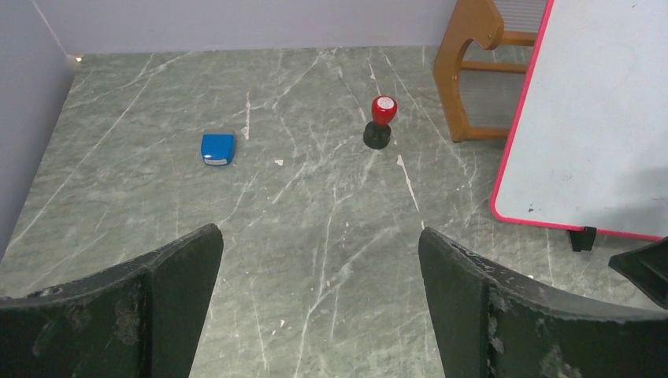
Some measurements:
What is the depth value of point (65, 27)?
Answer: 56.3 centimeters
Farther one, point (59, 207) or point (480, 109)?
Answer: point (480, 109)
What distance is point (497, 236) from the camera at?
Answer: 45.2 centimeters
